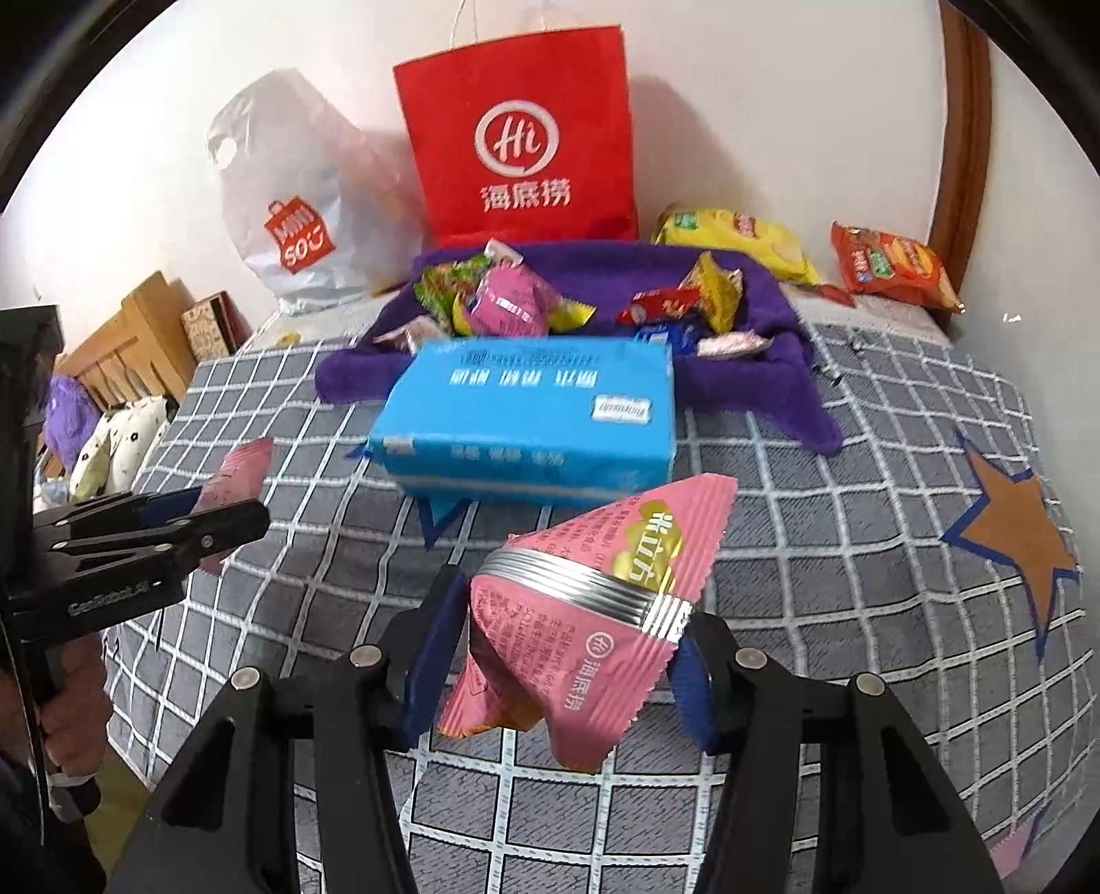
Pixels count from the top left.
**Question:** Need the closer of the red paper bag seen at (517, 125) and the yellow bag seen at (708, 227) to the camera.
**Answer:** The red paper bag

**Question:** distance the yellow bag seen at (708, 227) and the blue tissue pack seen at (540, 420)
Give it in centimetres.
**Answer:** 35 cm

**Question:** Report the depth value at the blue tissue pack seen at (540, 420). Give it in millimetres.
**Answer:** 197 mm

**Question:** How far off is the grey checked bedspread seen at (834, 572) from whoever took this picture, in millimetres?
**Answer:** 186 mm

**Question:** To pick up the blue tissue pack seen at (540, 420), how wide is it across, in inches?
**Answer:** 4 in

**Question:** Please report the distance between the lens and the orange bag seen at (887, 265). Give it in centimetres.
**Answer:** 35 cm

